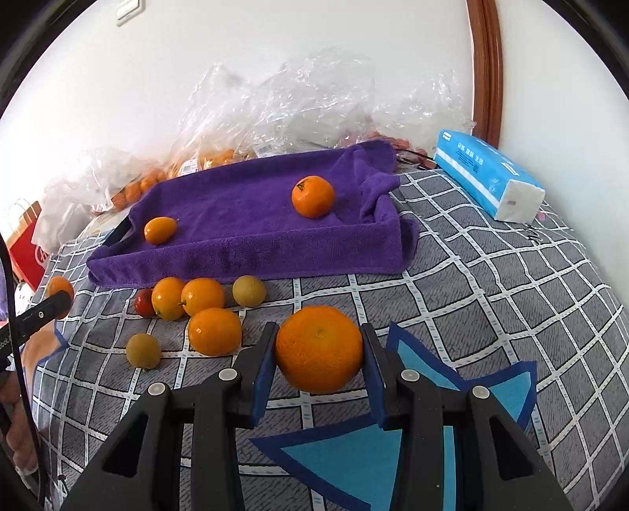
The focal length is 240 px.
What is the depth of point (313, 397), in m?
0.117
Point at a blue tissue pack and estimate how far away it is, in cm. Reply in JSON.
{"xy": [503, 188], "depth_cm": 18.6}
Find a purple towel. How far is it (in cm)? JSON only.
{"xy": [239, 224], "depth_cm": 24.7}
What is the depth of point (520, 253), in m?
0.166
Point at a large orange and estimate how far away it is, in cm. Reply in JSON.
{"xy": [317, 343], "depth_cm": 9.3}
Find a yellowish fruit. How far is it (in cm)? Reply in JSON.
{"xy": [247, 290], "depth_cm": 16.2}
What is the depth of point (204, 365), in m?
0.136
